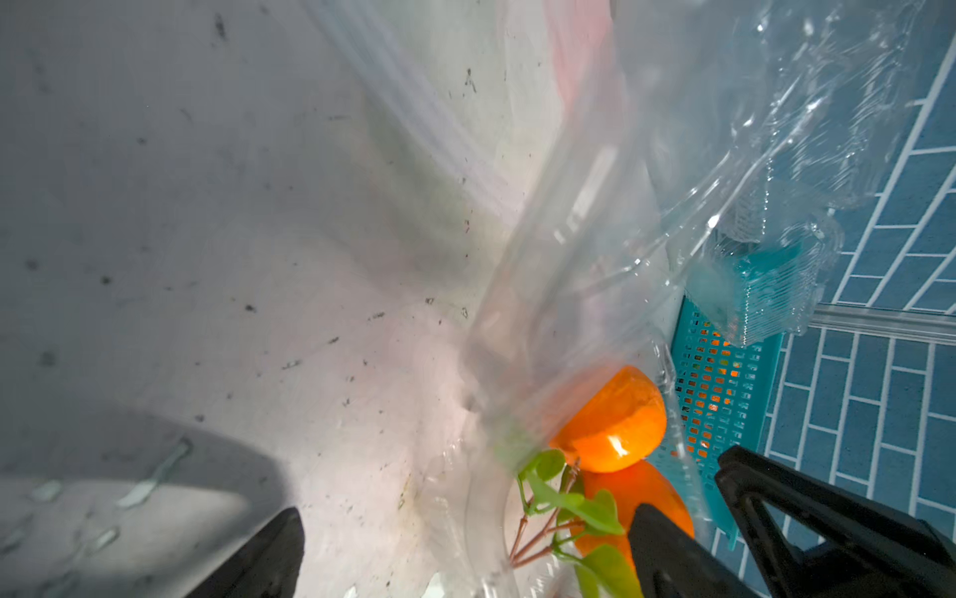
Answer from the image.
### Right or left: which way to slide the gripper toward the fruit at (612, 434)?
right

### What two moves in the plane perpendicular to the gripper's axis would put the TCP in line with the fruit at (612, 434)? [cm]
right by 6.7, down by 2.8

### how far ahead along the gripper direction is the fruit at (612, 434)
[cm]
5.3

